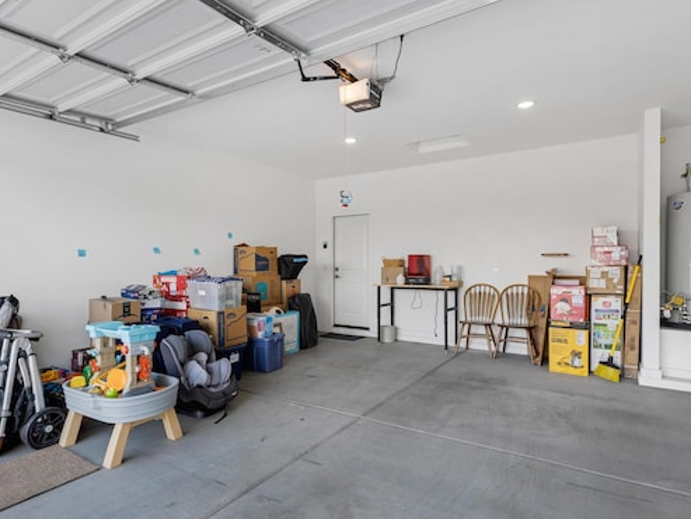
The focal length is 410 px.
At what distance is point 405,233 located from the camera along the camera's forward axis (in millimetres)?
6795

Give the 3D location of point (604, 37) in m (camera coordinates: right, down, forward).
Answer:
(1.74, -1.50, 2.89)

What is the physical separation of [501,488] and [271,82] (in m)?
3.35

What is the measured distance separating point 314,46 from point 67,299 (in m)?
3.38

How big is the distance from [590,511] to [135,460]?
110 inches

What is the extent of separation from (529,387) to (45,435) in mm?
4391

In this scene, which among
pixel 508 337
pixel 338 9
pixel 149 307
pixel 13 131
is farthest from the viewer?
pixel 508 337

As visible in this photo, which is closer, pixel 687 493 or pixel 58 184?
pixel 687 493

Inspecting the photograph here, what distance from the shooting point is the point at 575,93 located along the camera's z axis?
152 inches

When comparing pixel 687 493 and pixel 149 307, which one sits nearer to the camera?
pixel 687 493

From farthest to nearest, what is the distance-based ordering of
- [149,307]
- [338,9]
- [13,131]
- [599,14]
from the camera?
1. [149,307]
2. [13,131]
3. [599,14]
4. [338,9]

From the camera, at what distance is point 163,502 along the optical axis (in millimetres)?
2304

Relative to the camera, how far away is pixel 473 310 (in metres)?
6.17

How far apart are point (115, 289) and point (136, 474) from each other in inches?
93.1

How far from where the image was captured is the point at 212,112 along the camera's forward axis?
411cm

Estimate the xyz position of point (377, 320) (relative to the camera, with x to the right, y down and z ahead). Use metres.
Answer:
(0.51, 1.00, 6.87)

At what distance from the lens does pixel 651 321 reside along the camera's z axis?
14.7ft

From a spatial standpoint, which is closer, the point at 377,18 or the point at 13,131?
the point at 377,18

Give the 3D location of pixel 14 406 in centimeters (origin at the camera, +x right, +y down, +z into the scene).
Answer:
(-242, 107, 288)

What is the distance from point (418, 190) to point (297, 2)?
15.8 ft

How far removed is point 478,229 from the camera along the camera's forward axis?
20.4 feet

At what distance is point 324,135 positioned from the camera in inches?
194

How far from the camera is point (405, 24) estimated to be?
7.49 ft
